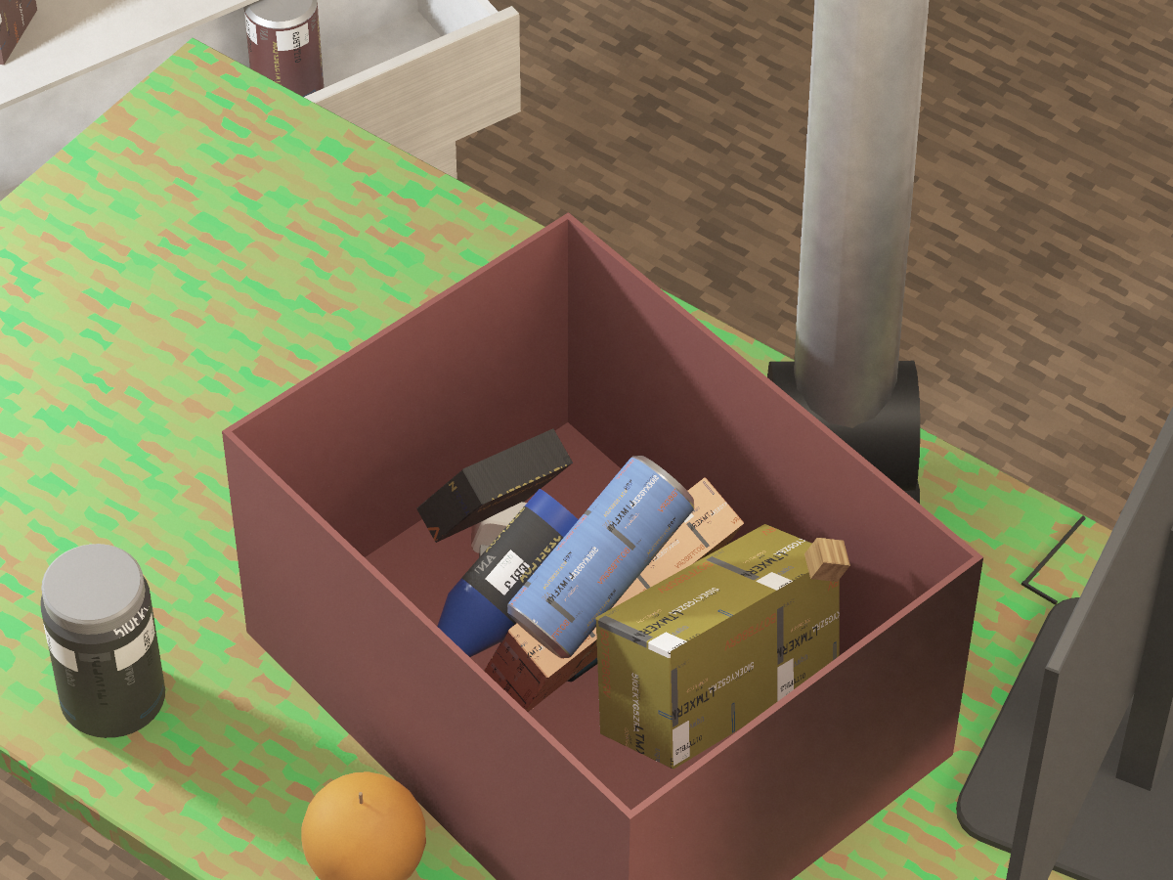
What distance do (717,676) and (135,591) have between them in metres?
0.39

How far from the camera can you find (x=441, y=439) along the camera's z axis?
236.0cm

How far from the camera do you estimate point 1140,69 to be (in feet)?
12.82

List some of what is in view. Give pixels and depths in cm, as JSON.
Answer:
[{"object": "box", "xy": [494, 485], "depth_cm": 226.1}]

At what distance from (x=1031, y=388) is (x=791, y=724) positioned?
1585mm

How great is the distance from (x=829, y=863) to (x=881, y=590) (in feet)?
0.61

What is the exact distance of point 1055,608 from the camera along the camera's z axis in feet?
7.71

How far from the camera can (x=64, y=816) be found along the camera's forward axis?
10.611 ft

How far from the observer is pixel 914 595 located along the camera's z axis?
219.8 centimetres

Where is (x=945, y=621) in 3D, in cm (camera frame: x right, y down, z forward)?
(23.0, 11.6, 213.3)

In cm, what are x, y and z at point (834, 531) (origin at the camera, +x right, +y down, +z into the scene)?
(16.6, 6.1, 223.7)

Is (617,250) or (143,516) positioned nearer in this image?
(143,516)

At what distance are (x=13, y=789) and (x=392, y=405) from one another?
1116mm

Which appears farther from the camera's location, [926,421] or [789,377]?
[926,421]

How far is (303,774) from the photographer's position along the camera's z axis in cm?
226.9

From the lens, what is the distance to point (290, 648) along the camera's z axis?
2.29 m

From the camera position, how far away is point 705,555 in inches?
87.92

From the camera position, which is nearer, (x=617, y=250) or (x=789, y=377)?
(x=789, y=377)
